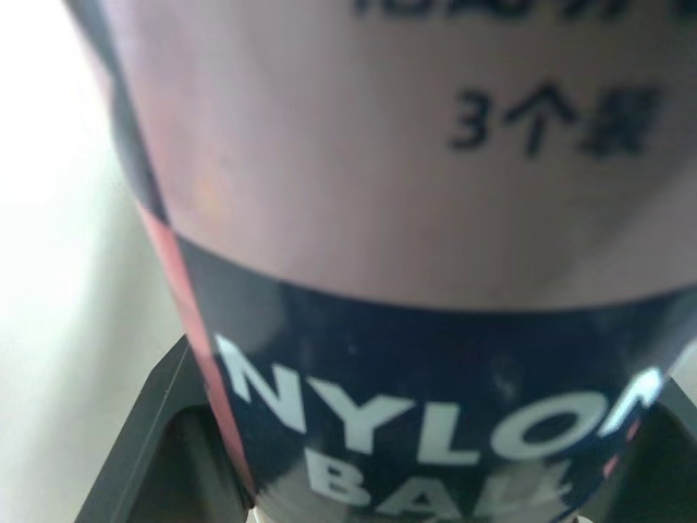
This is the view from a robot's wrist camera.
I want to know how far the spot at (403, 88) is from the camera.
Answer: 0.031 metres
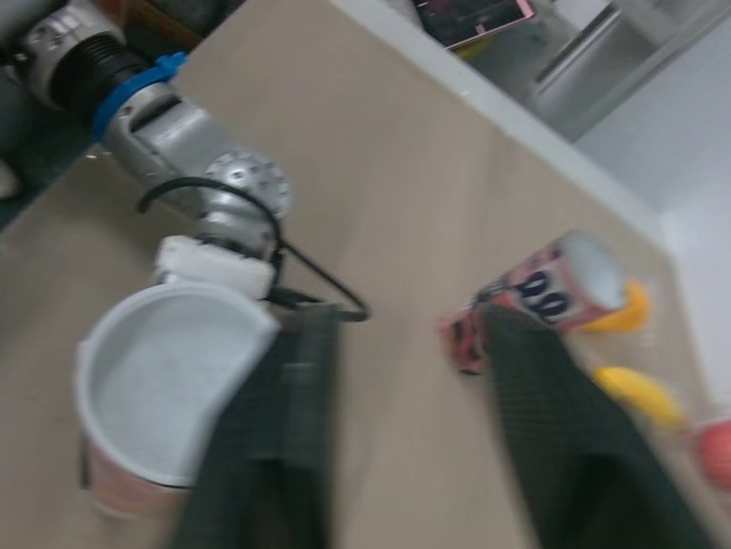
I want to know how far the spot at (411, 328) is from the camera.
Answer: 0.389 metres
